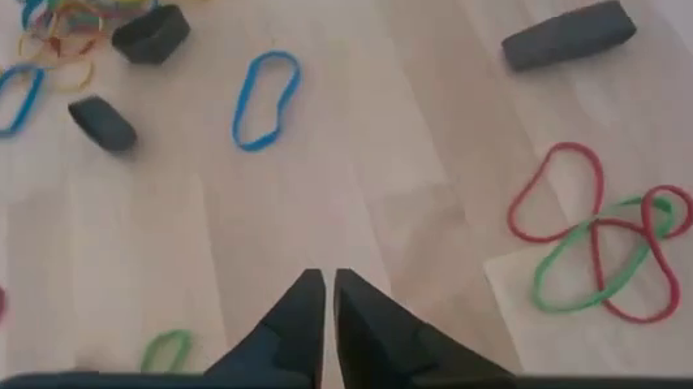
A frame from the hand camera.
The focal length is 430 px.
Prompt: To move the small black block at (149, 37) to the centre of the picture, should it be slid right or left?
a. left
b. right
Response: b

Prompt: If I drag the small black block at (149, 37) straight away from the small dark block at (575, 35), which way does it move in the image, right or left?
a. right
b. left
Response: b

